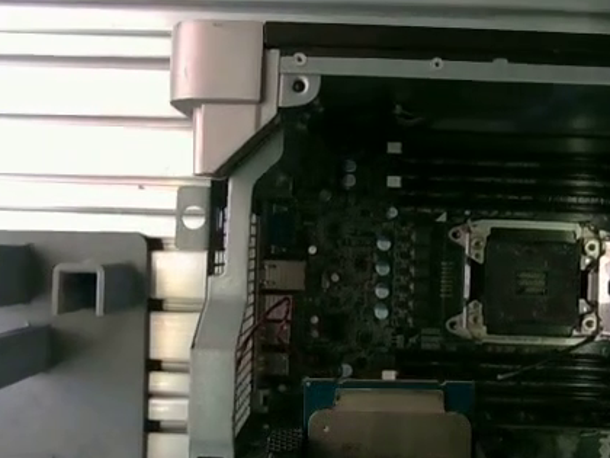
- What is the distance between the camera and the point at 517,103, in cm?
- About 25.0 centimeters.
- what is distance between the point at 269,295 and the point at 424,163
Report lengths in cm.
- About 12.2 centimeters.
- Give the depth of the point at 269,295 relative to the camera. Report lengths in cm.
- About 33.1 centimeters.
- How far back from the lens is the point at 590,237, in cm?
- About 33.6 centimeters.
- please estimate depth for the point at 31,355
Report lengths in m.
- About 0.367 meters.
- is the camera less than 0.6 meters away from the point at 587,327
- Yes.
